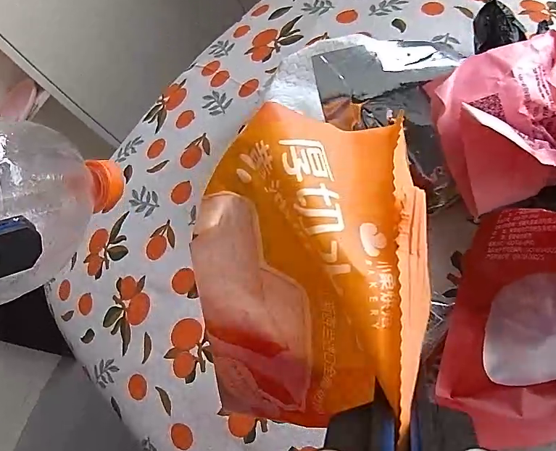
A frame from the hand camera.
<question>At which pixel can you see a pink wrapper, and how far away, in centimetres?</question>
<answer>(523, 116), 22 centimeters</answer>
